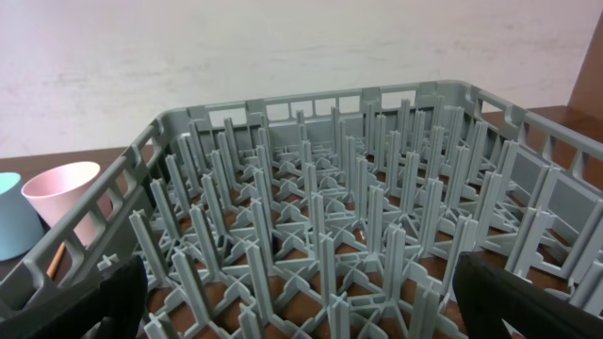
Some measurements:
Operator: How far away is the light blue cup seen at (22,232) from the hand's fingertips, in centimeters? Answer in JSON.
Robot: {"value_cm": 41.2}
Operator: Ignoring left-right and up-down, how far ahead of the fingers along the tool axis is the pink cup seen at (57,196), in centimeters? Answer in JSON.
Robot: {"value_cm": 20.0}
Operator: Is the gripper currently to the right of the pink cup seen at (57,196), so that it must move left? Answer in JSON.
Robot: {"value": true}
